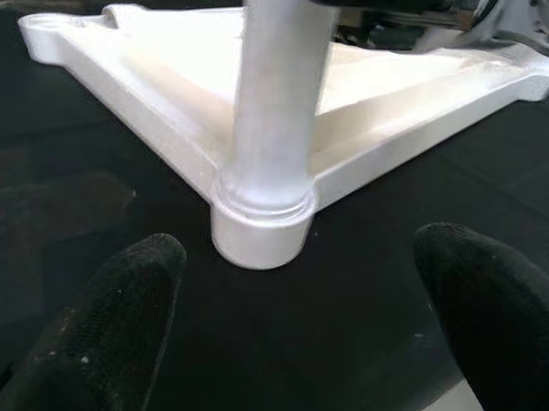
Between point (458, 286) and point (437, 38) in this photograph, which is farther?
point (437, 38)

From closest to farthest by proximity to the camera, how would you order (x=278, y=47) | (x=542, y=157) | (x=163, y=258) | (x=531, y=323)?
(x=531, y=323) < (x=163, y=258) < (x=278, y=47) < (x=542, y=157)

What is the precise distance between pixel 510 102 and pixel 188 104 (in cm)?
40.0

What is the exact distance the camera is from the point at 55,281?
16.7cm

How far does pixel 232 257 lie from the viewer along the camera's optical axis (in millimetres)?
188

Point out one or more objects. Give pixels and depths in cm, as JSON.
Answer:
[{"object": "leg", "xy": [276, 105], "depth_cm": 14.4}]

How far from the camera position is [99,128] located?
275 millimetres

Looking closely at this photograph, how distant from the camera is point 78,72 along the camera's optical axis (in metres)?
0.326

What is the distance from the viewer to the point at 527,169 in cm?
31.9

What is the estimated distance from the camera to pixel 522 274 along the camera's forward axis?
0.232 feet

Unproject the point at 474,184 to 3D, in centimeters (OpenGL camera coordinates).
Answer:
(16.1, 1.7, -29.0)

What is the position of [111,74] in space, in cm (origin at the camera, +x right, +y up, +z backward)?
(-12.8, 10.3, -28.0)

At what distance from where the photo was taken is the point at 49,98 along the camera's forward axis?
0.985 ft

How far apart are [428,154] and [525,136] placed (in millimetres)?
141

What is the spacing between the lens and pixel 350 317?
175 mm

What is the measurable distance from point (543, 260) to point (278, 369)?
0.630ft

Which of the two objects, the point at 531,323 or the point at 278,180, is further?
the point at 278,180

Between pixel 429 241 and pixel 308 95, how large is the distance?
79mm
